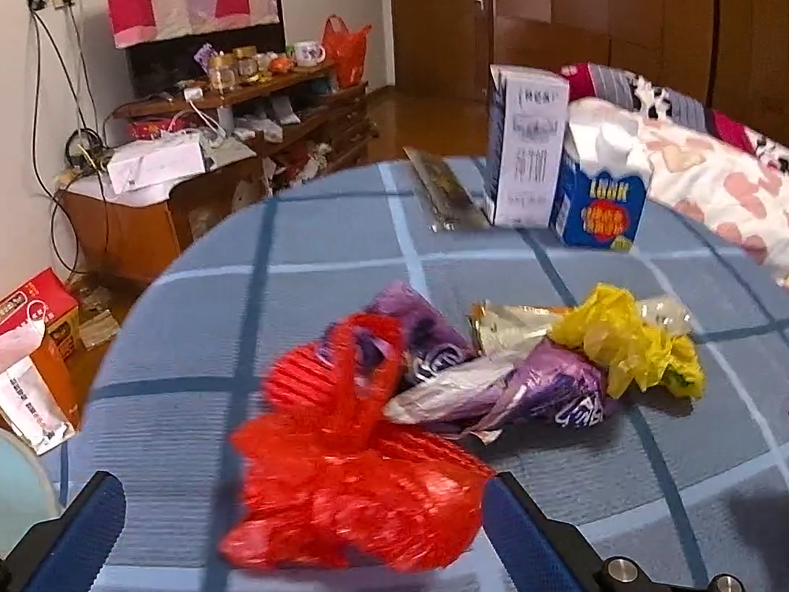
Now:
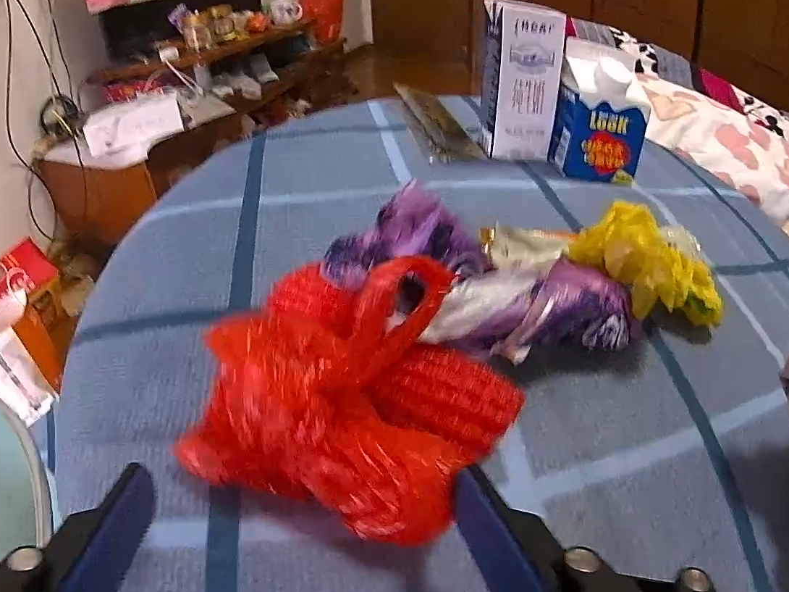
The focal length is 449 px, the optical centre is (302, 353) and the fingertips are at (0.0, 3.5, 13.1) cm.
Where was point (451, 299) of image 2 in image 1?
[429, 386]
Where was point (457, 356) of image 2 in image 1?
[433, 435]
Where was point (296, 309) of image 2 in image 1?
[291, 385]
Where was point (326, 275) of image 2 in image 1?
[320, 356]
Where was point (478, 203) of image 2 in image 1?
[474, 276]
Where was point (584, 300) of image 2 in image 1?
[557, 384]
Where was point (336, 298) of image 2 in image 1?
[328, 375]
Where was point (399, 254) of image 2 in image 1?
[384, 345]
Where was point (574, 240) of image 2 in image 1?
[560, 319]
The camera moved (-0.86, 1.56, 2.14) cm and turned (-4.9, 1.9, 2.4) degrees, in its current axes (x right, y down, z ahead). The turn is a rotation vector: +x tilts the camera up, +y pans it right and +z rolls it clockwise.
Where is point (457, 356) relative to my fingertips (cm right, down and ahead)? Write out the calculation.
Match in image 1: (433, 435)
Lens distortion: small
Without the rotation = (433, 435) rotated by (4.9, -1.9, -2.4) degrees = (418, 390)
Parallax in x = 418 − 457 = -39 px
Pixels from centre = 418 − 302 = 116 px
Depth = (focal length × move right − pixels from centre × move ahead) / parallax = (449 × (-0.86) − 116 × 2.14) / (-39) = (-386.14 − 248.24) / (-39) = -634.38 / (-39) = 16.3 cm
Right of the camera ≈ 5.9 cm
Down from the camera ≈ 0.1 cm
From the fingertips = (right, down, depth) − fingertips = (5.9, 0.1, 16.3) − (0.0, 3.5, 13.1) = (5.9, -3.4, 3.2) cm
Would the fingertips close on that exact spot? no
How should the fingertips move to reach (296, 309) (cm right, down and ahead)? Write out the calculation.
Match in image 1: (291, 385)
Lens distortion: small
Without the rotation = (291, 385) rotated by (4.9, -1.9, -2.4) degrees = (277, 347)
Parallax in y = 347 − 309 = 38 px
Pixels from centre = 347 − 353 = -6 px
Depth = (focal length × move down − pixels from centre × move ahead) / parallax = (449 × 1.56 − (-6) × 2.14) / 38 = (700.44 − (-12.84)) / 38 = 713.28 / 38 = 18.8 cm
Right of the camera = (x − centre x) × depth / focal length = (296 − 302) × 18.8 / 449 = -0.3 cm
Down from the camera = (y − centre y) × depth / focal length = (309 − 353) × 18.8 / 449 = -1.8 cm
From the fingertips = (right, down, depth) − fingertips = (-0.3, -1.8, 18.8) − (0.0, 3.5, 13.1) = (-0.3, -5.3, 5.7) cm
Would the fingertips close on that exact spot? no
